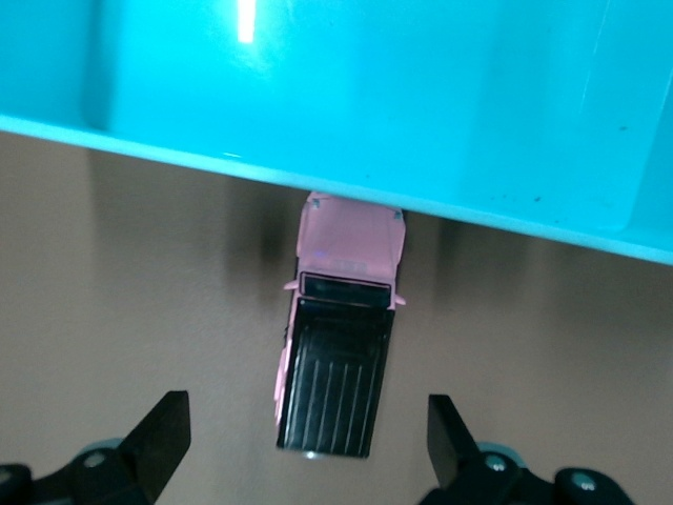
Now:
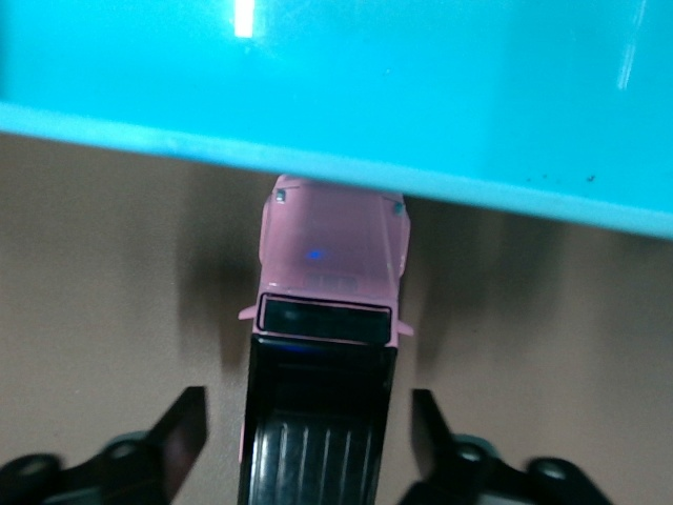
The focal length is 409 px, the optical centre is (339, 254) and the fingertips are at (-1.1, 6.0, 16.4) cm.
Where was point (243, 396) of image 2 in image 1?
[279, 331]
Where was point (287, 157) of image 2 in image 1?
[320, 183]
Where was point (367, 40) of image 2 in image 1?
[375, 86]
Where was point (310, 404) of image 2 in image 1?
[334, 345]
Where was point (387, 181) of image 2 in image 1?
[391, 201]
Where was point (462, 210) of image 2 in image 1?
[443, 219]
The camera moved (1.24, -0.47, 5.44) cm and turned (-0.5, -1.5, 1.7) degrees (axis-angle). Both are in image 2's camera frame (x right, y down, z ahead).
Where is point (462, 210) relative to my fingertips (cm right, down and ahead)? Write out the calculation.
In image 1: (443, 219)
Lens distortion: small
Without the rotation = (443, 219) rotated by (0.5, 1.5, -1.7) degrees = (453, 212)
Shift in x = 453 − 462 = -9 px, too small to triangulate
Depth ≈ 16.3 cm
Right of the camera = (x − centre x) × depth ÷ focal length = (462 − 339) × 16.3 ÷ 409 = 4.9 cm
Down from the camera = (y − centre y) × depth ÷ focal length = (210 − 254) × 16.3 ÷ 409 = -1.8 cm
From the fingertips = (right, down, depth) − fingertips = (4.9, -1.8, 16.3) − (-1.1, 6.0, 16.4) = (6.0, -7.8, -0.1) cm
Between the fingers? no
